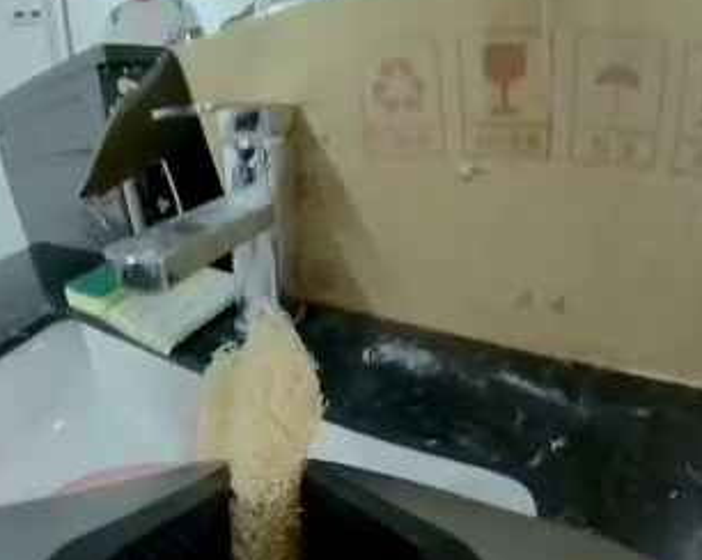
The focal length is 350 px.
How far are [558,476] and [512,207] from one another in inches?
6.29

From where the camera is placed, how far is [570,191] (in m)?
0.194

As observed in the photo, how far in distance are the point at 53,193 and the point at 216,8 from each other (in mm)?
3151

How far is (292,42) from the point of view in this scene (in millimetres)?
197

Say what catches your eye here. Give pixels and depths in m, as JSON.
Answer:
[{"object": "cardboard box", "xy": [570, 191], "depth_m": 0.194}, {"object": "sponge", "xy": [264, 467], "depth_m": 0.085}]

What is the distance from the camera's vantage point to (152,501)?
0.199ft

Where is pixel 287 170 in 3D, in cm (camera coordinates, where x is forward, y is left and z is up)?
(23.3, 4.2, 7.7)

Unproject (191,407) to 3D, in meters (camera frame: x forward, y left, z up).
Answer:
(0.268, 0.136, -0.113)

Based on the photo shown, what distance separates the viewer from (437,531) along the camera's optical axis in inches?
2.41

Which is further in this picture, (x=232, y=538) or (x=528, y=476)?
(x=528, y=476)

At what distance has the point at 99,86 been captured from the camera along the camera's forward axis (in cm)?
41.0

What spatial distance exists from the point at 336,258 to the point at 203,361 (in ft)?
0.443

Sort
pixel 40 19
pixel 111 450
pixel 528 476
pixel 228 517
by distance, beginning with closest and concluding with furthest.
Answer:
pixel 228 517 → pixel 528 476 → pixel 111 450 → pixel 40 19

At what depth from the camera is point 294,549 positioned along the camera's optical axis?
0.083 meters

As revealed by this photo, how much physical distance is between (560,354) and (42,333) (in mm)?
476

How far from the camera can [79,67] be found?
398mm

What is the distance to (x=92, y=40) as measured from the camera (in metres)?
1.676

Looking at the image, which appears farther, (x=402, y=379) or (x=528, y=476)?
(x=402, y=379)
